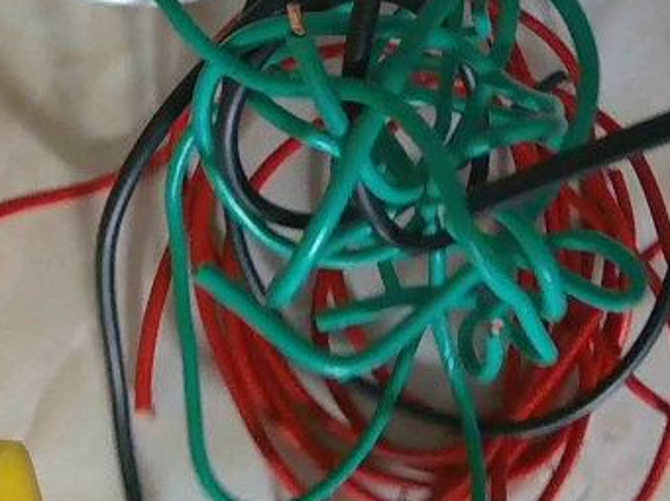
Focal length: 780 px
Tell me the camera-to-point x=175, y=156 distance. 6.1 in
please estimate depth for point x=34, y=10 6.6 in
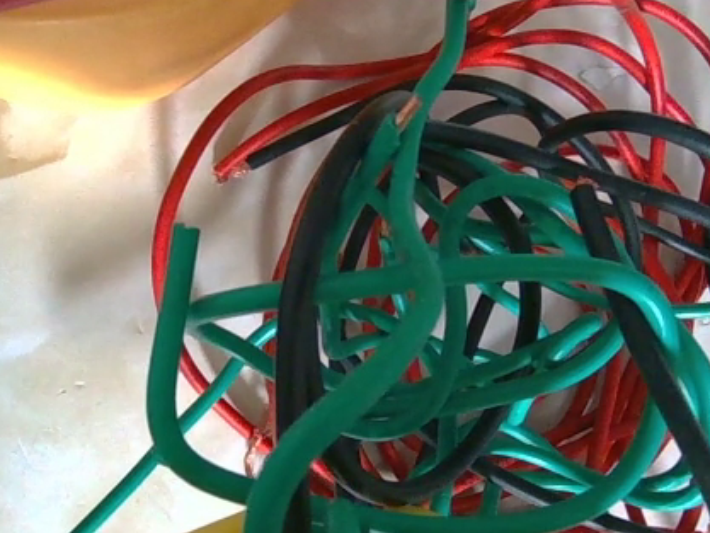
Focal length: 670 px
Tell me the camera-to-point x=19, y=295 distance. 5.3 in
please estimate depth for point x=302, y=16 6.4 in
